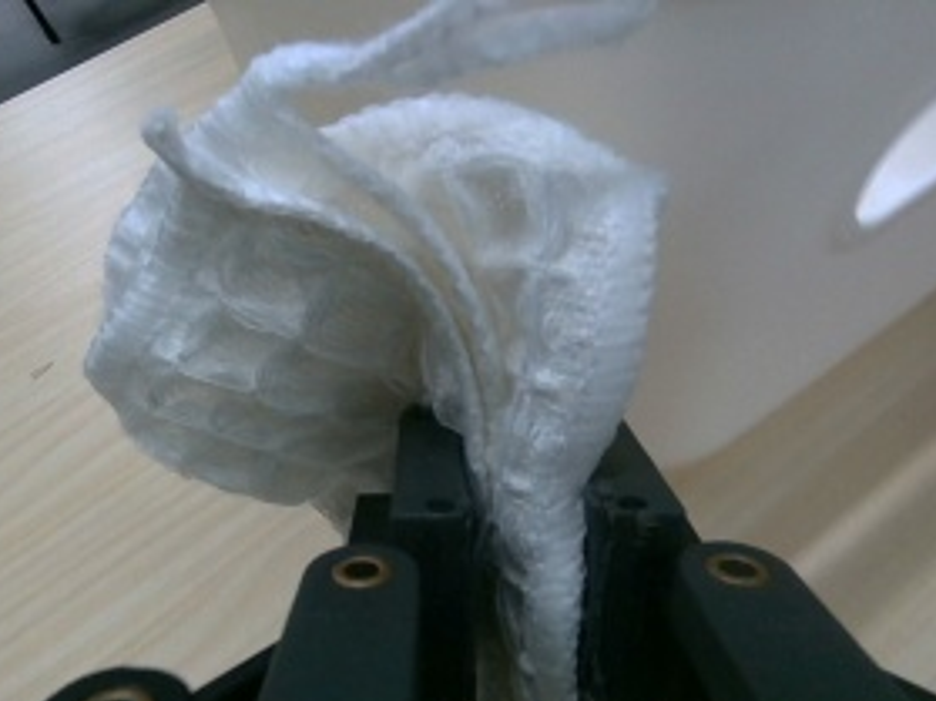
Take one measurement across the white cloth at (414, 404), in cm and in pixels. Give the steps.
Physical size ≈ 6.6 cm
Endpoints: (116, 409), (626, 401)
Size in pixels = sqrt((626 - 116)^2 + (409 - 401)^2) = 510 px
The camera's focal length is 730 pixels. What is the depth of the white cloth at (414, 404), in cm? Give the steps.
Depth = focal length * physical size / size in pixels = 730 * 6.6 / 510 = 9.4 cm
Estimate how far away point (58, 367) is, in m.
0.275
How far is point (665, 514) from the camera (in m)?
0.077
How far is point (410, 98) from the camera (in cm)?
8.9
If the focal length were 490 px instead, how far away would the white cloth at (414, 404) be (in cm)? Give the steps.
Depth = focal length * physical size / size in pixels = 490 * 6.6 / 510 = 6.3 cm
